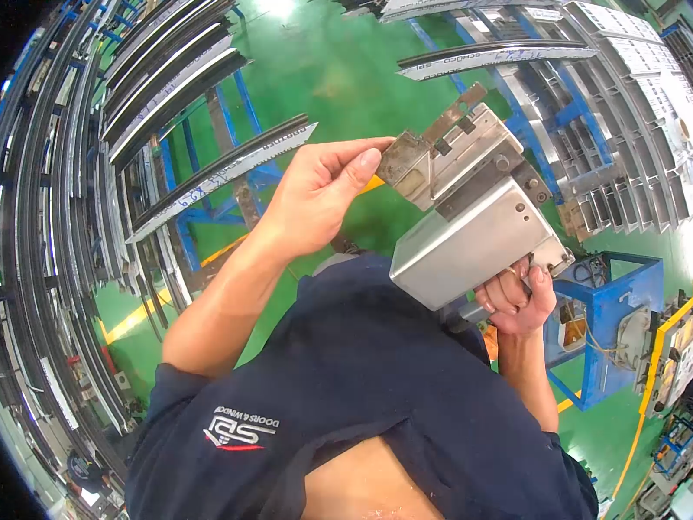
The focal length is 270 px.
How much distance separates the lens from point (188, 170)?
1.242 metres

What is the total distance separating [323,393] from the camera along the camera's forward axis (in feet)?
0.670

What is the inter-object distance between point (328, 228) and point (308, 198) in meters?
0.029

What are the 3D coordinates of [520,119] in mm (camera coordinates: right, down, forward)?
(483, -406, 557)

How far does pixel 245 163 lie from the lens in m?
0.614

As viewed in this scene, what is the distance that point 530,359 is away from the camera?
280 millimetres

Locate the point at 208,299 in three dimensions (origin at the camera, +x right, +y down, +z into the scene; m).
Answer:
(-0.146, 0.041, 0.252)

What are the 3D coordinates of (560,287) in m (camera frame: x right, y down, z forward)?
(1.003, 0.127, 0.949)

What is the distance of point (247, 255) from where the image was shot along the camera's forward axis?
22.6 cm

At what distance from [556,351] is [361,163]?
1.594 metres

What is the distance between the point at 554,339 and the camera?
110.4 centimetres

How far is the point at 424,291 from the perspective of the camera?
0.259 metres

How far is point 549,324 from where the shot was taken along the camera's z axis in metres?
1.110

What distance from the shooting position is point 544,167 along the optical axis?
0.544m

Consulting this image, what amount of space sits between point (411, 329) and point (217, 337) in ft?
0.700
